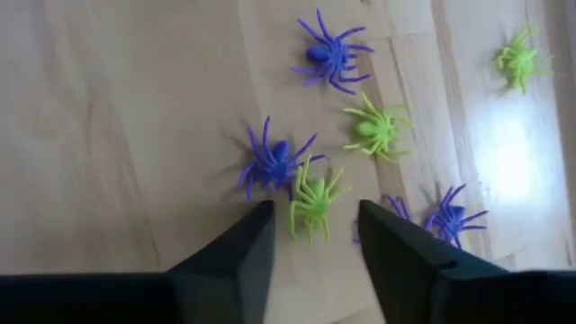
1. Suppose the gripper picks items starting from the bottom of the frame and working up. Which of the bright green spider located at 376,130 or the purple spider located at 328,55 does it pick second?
the purple spider
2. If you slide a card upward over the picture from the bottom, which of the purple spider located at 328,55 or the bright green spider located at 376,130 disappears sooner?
the bright green spider
